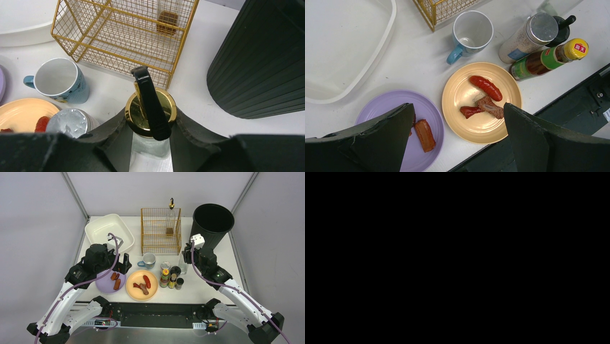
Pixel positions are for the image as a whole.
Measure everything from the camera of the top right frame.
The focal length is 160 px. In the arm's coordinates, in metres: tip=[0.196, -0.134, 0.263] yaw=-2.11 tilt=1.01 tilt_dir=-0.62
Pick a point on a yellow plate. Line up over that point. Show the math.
Yellow plate: pixel (459, 89)
Where the gripper would land: (446, 107)
Offset right in the image ≈ 0.032 m
Offset up in the image ≈ 0.044 m
Image right, in the arm's axes = (cos(yaw), sin(yaw)) = (cos(-2.11), sin(-2.11)) = (-0.513, -0.858)
Image up, in the arm's axes = (-sin(yaw), cos(yaw)) = (0.858, -0.513)
Move = offset right × image right + offset up × image up = 0.032 × (-0.513, -0.858) + 0.044 × (0.858, -0.513) = (0.021, -0.050) m
New position = tip + move = (0.196, -0.134) + (0.021, -0.050) = (0.217, -0.184) m
Length of the move = √(0.021² + (-0.050)²) = 0.054 m
Lined up before the move (within 0.02 m)? 0.054 ≥ 0.02, so no
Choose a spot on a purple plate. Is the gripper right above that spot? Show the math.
Purple plate: pixel (387, 103)
Where the gripper would land: (446, 107)
Offset right in the image ≈ -0.139 m
Offset up in the image ≈ 0.006 m
Image right, in the arm's axes = (cos(yaw), sin(yaw)) = (cos(-2.11), sin(-2.11)) = (-0.513, -0.858)
Image up, in the arm's axes = (-sin(yaw), cos(yaw)) = (0.858, -0.513)
Move = offset right × image right + offset up × image up = -0.139 × (-0.513, -0.858) + 0.006 × (0.858, -0.513) = (0.076, 0.116) m
New position = tip + move = (0.196, -0.134) + (0.076, 0.116) = (0.272, -0.018) m
Length of the move = √(0.076² + 0.116²) = 0.139 m
Lined up (within 0.02 m)? 0.139 ≥ 0.02, so no
